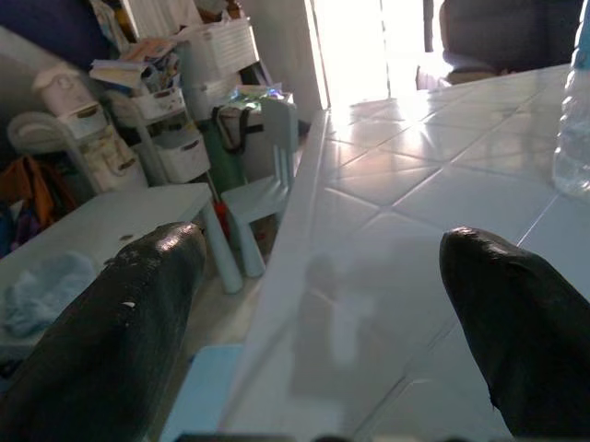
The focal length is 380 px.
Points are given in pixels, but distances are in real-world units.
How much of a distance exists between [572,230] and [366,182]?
0.178 meters

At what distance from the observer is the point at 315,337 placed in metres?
0.204

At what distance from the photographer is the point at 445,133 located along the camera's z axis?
0.459m

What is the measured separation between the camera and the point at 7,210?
1169 mm

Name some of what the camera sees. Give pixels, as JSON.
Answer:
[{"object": "doorway", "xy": [370, 45]}]

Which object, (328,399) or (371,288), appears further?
(371,288)

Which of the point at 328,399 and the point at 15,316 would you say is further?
the point at 15,316

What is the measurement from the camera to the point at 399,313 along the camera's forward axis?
0.679ft

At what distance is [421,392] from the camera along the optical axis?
0.163 meters

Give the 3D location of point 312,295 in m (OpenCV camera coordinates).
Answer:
(0.009, 0.047, 0.235)

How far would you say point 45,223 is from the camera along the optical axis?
1.156 meters

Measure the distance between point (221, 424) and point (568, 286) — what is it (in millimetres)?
153

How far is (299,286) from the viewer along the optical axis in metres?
0.245

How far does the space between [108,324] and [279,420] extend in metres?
0.129

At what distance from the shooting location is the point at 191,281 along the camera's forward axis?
94 millimetres

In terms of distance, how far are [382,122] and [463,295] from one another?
0.507 meters

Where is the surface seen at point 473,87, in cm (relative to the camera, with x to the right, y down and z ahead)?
(30.2, -22.7, 63.8)

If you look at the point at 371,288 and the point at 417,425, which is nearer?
the point at 417,425
